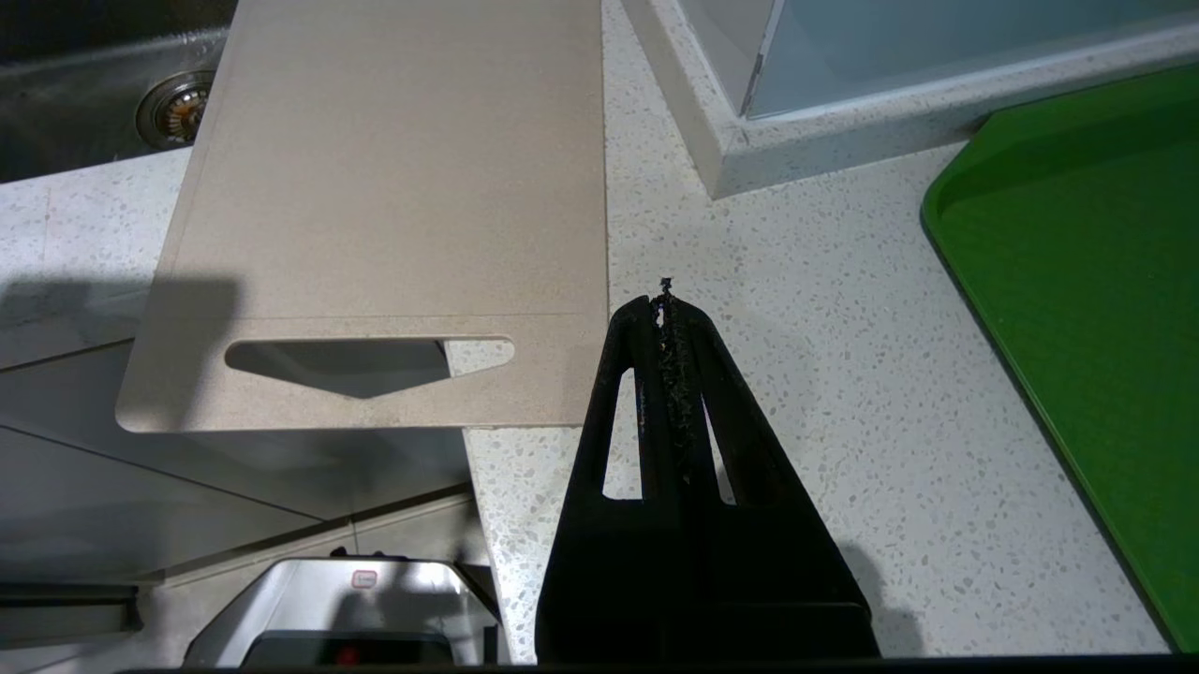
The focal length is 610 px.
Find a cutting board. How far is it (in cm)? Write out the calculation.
Location: (393, 188)
Edges: (173, 216), (604, 216)
Span in pixels = 604 − 173 = 431 px
Physical span ≈ 25.1 cm
Distance from the camera = focal length × physical span ÷ span in pixels = 610 × 25.1 ÷ 431 = 35.5 cm
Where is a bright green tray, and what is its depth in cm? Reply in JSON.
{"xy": [1096, 282], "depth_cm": 34.3}
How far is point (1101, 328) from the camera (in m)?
0.332
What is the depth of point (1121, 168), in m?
0.376
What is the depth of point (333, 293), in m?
0.332
